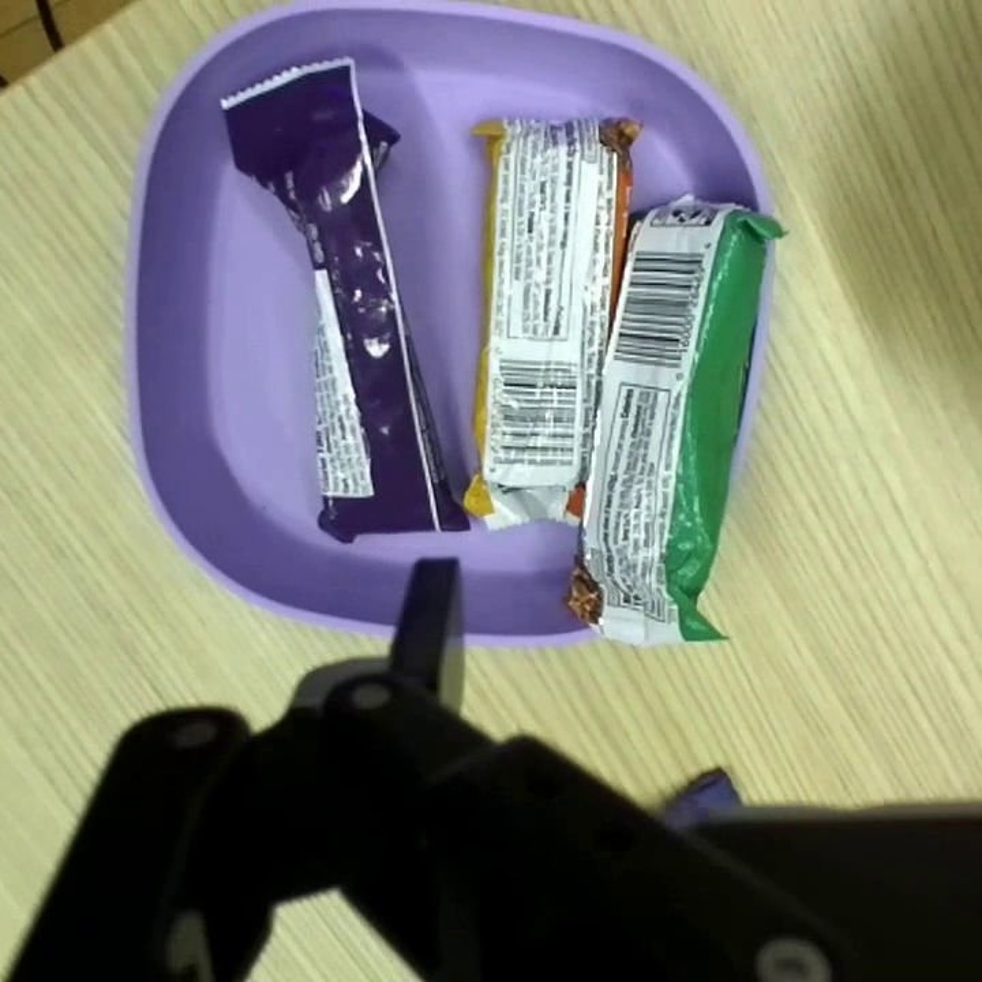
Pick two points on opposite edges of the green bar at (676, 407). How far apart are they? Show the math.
True size ≈ 13.0 cm
Edges: (641, 644), (707, 200)
Apparent size = √((707 - 641)² + (644 - 200)²) = 449 px
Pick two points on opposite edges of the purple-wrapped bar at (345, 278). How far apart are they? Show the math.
True size ≈ 13.8 cm
Edges: (295, 67), (405, 532)
Apparent size = √((405 - 295)² + (532 - 67)²) = 478 px
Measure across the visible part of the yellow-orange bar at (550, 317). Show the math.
True size ≈ 11.9 cm
Edges: (545, 519), (556, 122)
Apparent size = √((556 - 545)² + (519 - 122)²) = 397 px
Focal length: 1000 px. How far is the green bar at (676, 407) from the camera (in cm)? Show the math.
Distance from the camera = focal length × true size / apparent size = 1000 × 13.0 / 449 = 29.0 cm
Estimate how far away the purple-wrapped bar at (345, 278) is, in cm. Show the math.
Distance from the camera = focal length × true size / apparent size = 1000 × 13.8 / 478 = 28.9 cm
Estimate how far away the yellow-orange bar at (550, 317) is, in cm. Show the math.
Distance from the camera = focal length × true size / apparent size = 1000 × 11.9 / 397 = 30.0 cm
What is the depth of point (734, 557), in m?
0.339
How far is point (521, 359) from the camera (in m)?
0.290
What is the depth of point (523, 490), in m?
0.308
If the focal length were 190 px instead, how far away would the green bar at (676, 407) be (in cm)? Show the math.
Distance from the camera = focal length × true size / apparent size = 190 × 13.0 / 449 = 5.5 cm
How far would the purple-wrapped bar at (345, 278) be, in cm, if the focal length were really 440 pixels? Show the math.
Distance from the camera = focal length × true size / apparent size = 440 × 13.8 / 478 = 12.7 cm
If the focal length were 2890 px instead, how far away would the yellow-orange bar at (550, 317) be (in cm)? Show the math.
Distance from the camera = focal length × true size / apparent size = 2890 × 11.9 / 397 = 86.6 cm
